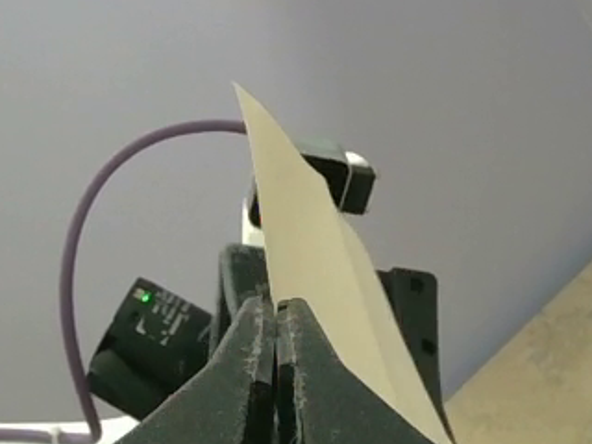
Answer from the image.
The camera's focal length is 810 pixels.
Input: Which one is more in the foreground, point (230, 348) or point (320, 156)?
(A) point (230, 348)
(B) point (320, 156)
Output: A
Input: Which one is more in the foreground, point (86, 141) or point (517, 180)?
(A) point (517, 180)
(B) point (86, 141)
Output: B
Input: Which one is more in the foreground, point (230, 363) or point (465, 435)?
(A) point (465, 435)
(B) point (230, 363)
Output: B
